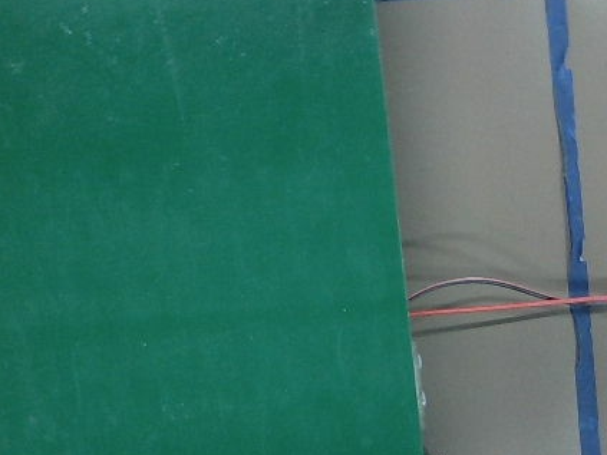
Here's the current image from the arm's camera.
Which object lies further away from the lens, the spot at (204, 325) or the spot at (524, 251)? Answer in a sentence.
The spot at (524, 251) is further.
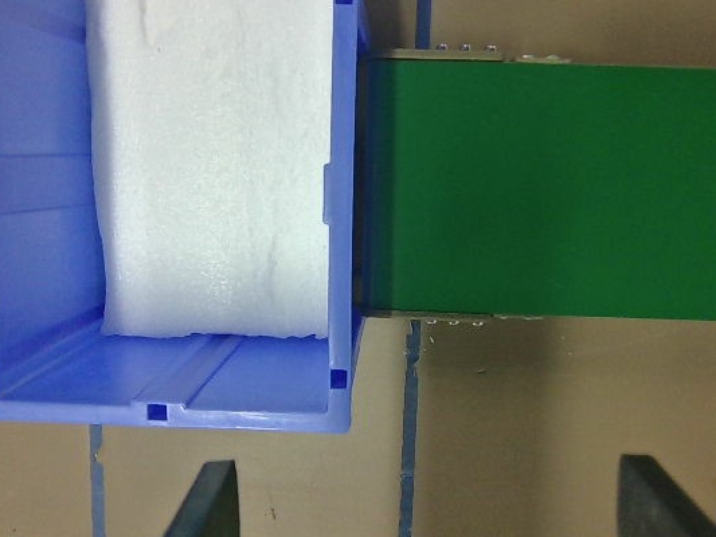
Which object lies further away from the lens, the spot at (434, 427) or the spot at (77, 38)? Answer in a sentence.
The spot at (434, 427) is further.
